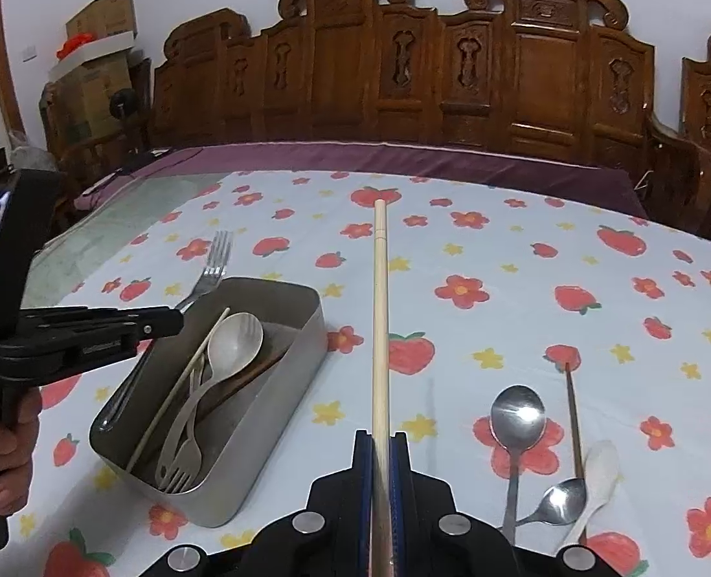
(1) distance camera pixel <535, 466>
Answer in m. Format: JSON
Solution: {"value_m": 0.239}
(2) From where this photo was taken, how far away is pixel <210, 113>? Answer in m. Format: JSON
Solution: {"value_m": 1.595}
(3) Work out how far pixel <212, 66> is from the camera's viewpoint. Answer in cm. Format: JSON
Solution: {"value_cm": 150.5}
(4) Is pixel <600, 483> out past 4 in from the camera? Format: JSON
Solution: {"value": true}
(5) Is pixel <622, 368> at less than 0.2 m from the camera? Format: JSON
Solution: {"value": false}
